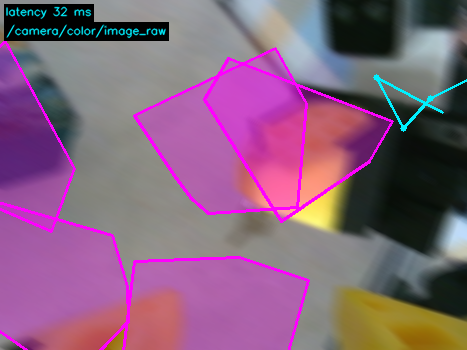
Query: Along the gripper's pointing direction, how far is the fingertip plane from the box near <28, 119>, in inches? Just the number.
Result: 7.7
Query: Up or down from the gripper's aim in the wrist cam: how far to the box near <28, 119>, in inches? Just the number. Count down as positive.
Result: -0.2
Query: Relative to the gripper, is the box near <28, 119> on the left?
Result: yep
